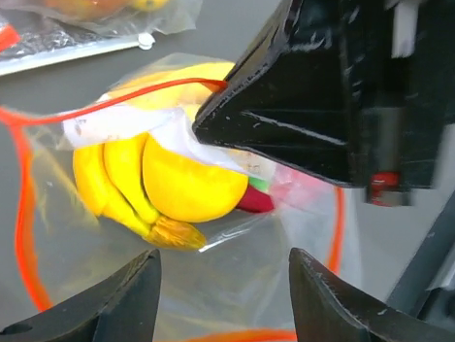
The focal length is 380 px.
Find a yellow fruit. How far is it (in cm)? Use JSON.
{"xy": [189, 189], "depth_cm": 23.7}
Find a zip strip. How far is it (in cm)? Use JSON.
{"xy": [6, 38], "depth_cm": 27.9}
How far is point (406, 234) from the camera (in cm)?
39.0
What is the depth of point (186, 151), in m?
0.20
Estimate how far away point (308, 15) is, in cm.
9.9
